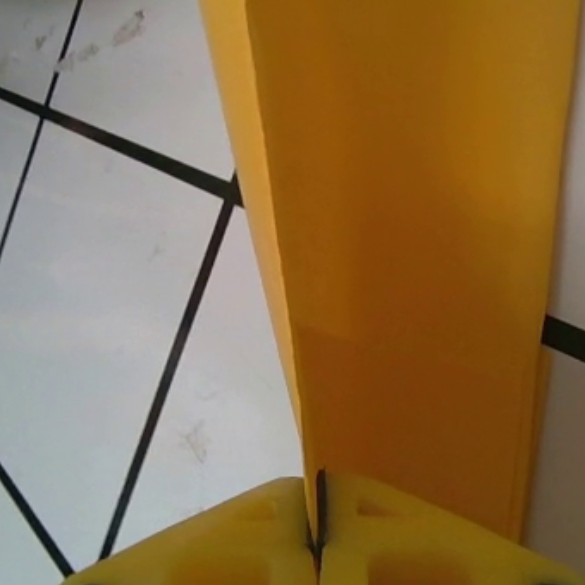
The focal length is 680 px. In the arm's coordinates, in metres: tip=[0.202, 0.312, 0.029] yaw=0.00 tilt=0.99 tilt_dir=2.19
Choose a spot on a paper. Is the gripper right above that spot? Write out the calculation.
Paper: pixel (400, 171)
Where the gripper would land: (400, 506)
Offset right in the picture ≈ 0.008 m
Offset up in the picture ≈ 0.052 m
Picture right, in the arm's axes = (cos(yaw), sin(yaw)) = (cos(0.00), sin(0.00)) = (1.000, 0.000)
Picture up, in the arm's axes = (-sin(yaw), cos(yaw)) = (0.000, 1.000)
Move = offset right × picture right + offset up × picture up = 0.008 × (1.000, 0.000) + 0.052 × (0.000, 1.000) = (0.008, 0.052) m
New position = tip + move = (0.202, 0.312) + (0.008, 0.052) = (0.210, 0.364) m
Length of the move = √(0.008² + 0.052²) = 0.053 m
Lined up (within 0.02 m)? 0.053 ≥ 0.02, so no
